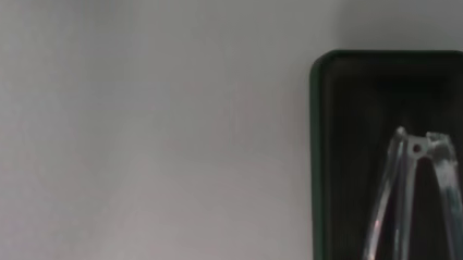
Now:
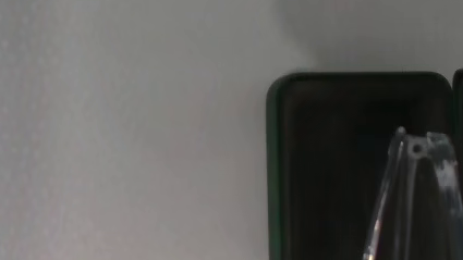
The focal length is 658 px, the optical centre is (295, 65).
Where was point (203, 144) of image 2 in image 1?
[253, 113]
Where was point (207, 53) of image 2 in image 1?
[258, 34]
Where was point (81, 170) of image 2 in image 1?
[149, 132]
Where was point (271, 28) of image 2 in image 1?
[314, 13]
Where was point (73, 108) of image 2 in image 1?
[143, 78]
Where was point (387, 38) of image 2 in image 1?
[419, 22]
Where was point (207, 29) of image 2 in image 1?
[258, 13]
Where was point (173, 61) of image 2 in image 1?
[228, 40]
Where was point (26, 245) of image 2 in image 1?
[103, 194]
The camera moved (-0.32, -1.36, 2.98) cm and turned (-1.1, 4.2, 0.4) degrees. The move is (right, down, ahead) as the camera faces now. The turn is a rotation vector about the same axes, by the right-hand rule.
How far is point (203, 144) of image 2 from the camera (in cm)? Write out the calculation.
Same point in image 1: (253, 113)
Lens distortion: small
With the camera's turn undone = (253, 113) rotated by (1.1, -4.2, -0.4) degrees = (205, 101)
Parallax in y = 101 - 144 = -43 px
Pixels from centre = 101 - 65 = 36 px
Depth = (focal length × move down - pixels from centre × move ahead) / parallax = (658 × (-1.36) - 36 × 2.98) / (-43) = (-894.88 - 107.28) / (-43) = -1002.16 / (-43) = 23.3 cm
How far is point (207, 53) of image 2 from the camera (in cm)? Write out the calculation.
Same point in image 1: (258, 34)
Lens distortion: small
With the camera's turn undone = (258, 34) rotated by (1.1, -4.2, -0.4) degrees = (209, 21)
Parallax in y = 21 - 53 = -32 px
Pixels from centre = 21 - 65 = -44 px
Depth = (focal length × move down - pixels from centre × move ahead) / parallax = (658 × (-1.36) - (-44) × 2.98) / (-32) = (-894.88 - (-131.12)) / (-32) = -763.76 / (-32) = 23.9 cm
